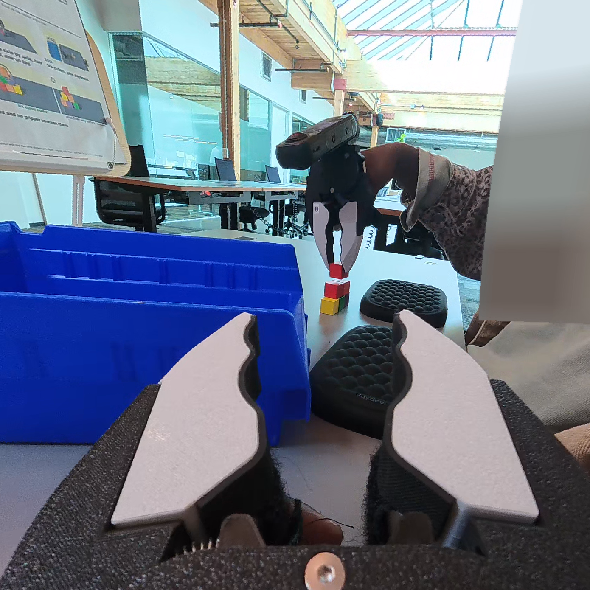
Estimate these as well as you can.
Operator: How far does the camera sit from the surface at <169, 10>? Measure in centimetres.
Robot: 536.1
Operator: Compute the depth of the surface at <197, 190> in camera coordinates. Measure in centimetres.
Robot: 268.1
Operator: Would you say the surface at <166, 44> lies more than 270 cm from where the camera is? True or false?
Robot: True
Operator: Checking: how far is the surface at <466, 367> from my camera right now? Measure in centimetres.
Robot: 9.0
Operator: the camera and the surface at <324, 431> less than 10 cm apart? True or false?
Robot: False
